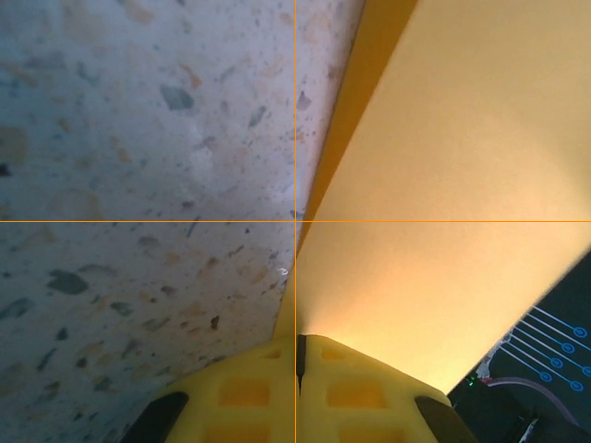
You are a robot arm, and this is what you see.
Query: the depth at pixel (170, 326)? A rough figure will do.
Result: 6 centimetres.
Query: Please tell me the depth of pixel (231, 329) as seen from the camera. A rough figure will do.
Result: 7 centimetres.
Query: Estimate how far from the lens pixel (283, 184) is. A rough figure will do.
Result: 6 centimetres.
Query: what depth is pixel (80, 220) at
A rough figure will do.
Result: 4 centimetres.
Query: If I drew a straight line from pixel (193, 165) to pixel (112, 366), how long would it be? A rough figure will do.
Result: 3 centimetres.
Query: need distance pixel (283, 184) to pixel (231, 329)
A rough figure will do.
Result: 3 centimetres.
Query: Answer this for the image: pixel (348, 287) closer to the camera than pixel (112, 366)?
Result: No.
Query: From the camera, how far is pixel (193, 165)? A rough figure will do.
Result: 5 centimetres.
